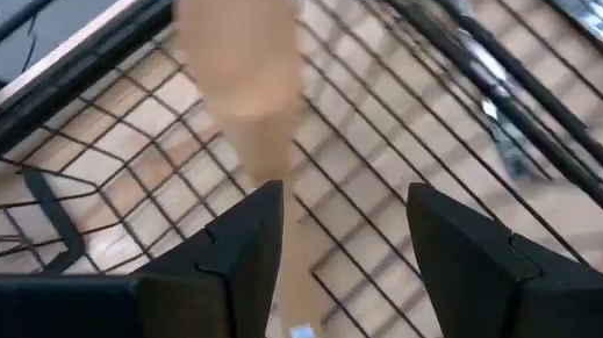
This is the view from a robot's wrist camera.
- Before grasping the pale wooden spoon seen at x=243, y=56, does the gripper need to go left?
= yes
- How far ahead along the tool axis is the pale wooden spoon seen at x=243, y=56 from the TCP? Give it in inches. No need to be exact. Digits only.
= 2
